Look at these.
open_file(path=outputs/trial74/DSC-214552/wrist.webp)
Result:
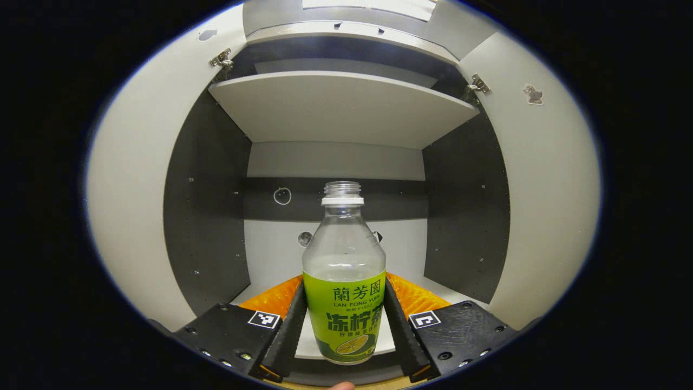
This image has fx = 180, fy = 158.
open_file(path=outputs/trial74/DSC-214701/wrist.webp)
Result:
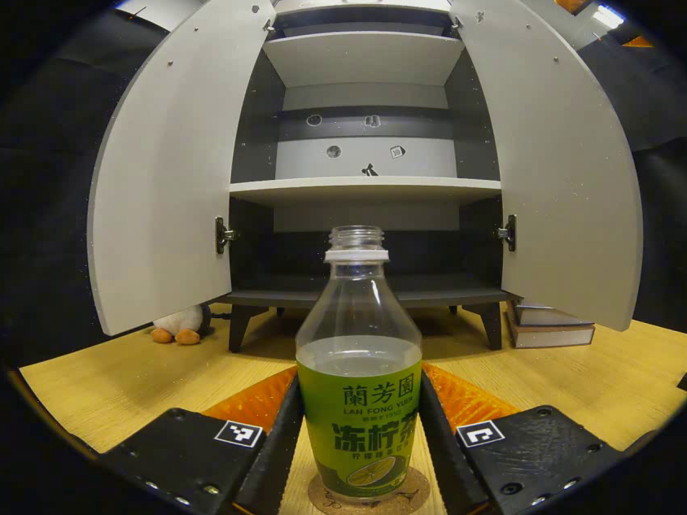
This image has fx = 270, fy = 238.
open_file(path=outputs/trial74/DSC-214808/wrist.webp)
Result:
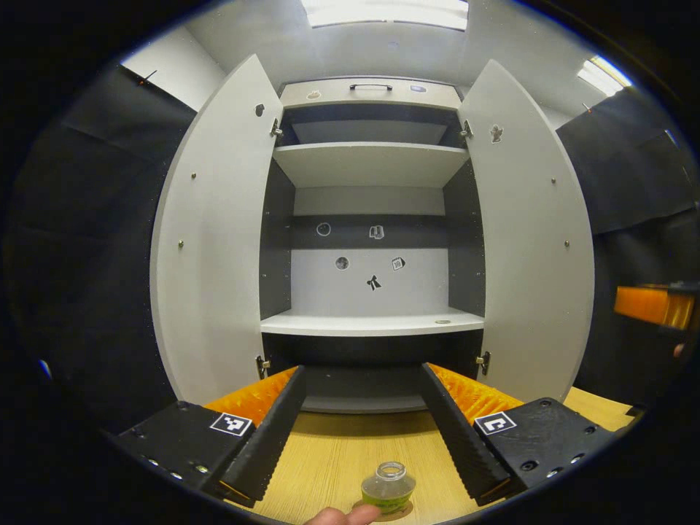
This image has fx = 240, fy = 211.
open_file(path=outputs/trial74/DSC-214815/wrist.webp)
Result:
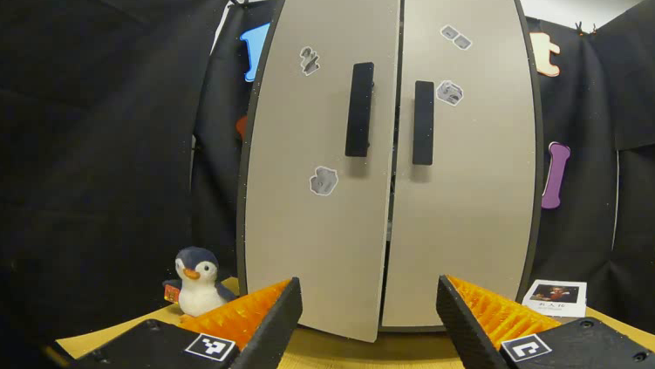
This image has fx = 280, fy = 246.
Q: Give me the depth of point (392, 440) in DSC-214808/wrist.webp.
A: 39.3 cm
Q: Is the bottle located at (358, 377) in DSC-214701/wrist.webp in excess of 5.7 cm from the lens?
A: yep
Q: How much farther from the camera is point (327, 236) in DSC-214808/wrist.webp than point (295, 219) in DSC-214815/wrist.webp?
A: 24.7 cm
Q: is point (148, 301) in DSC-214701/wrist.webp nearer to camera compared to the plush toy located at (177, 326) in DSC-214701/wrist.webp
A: yep
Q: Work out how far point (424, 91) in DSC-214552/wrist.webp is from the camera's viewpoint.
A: 20.8 cm
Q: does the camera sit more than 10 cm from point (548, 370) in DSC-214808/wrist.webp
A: yep
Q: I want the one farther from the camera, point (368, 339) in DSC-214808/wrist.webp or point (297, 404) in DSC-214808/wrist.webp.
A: point (368, 339) in DSC-214808/wrist.webp
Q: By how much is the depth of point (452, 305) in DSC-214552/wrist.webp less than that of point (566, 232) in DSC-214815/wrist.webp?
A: 75.9 cm
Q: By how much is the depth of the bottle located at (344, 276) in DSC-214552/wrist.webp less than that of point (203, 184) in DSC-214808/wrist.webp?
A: 14.3 cm
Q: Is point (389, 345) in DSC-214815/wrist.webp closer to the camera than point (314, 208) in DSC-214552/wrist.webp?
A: nope
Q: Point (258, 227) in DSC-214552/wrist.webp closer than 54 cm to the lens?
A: yep
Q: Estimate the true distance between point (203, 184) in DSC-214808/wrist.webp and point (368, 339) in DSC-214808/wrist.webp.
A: 59.6 cm
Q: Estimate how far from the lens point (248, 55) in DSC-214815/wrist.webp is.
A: 109.9 cm
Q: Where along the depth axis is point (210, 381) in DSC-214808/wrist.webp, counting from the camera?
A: 22.2 cm
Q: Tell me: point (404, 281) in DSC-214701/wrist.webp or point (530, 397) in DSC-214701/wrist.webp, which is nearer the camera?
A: point (530, 397) in DSC-214701/wrist.webp
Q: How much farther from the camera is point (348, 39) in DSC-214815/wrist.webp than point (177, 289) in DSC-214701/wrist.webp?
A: 14.5 cm
